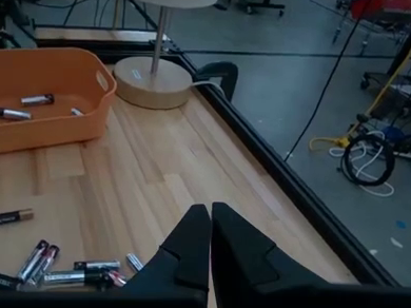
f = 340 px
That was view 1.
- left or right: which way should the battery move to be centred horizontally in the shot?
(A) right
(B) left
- (A) right
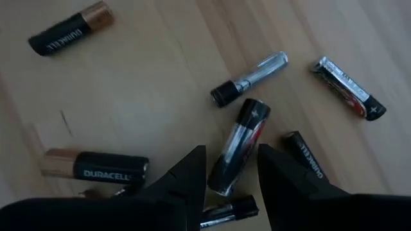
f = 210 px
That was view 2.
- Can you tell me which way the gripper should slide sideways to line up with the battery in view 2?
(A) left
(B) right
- (B) right
